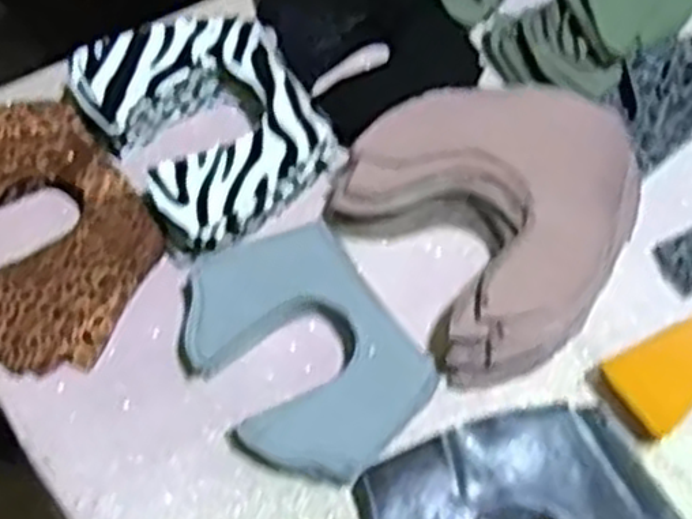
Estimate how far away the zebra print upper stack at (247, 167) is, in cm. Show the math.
Endpoints: (124, 30), (258, 228)
Actual size: about 16.3 cm
Size in the image = sqrt((258 - 124)^2 + (228 - 30)^2) = 239 px
Focal length: about 960 px
Depth = focal length * actual size / size in the image = 960 * 16.3 / 239 = 65.5 cm
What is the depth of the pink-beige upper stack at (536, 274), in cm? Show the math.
Endpoints: (324, 212), (637, 212)
Actual size: about 20.4 cm
Size in the image = 637 - 324 = 313 px
Depth = focal length * actual size / size in the image = 960 * 20.4 / 313 = 62.6 cm
